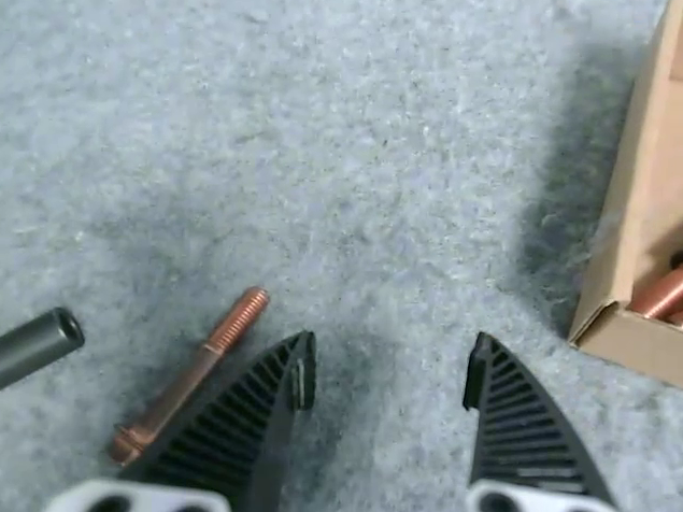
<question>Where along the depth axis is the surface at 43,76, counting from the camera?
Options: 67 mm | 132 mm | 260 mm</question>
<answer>260 mm</answer>
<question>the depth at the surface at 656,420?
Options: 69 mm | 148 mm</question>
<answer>148 mm</answer>
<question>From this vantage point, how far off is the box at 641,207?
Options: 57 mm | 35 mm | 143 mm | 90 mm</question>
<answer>143 mm</answer>
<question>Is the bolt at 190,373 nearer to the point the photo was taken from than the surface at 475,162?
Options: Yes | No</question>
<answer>Yes</answer>
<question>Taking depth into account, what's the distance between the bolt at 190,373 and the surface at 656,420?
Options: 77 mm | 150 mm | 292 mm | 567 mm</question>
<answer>150 mm</answer>
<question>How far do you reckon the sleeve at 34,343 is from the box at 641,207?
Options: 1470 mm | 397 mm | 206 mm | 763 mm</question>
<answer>206 mm</answer>
